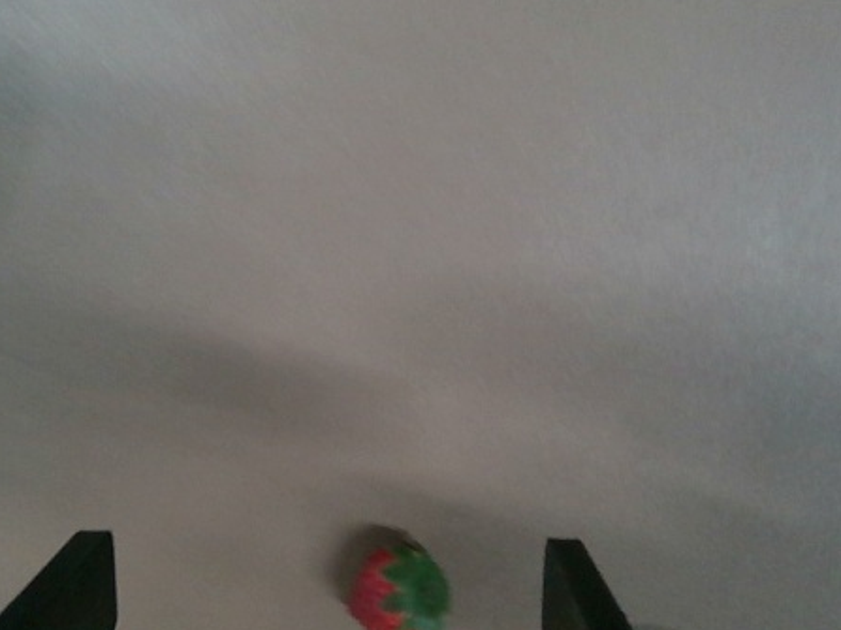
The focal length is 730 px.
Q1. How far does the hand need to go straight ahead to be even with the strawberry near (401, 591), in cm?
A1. 6 cm

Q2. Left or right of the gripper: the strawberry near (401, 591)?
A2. right

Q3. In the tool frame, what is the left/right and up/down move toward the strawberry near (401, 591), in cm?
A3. 2 cm to the right, then 3 cm down

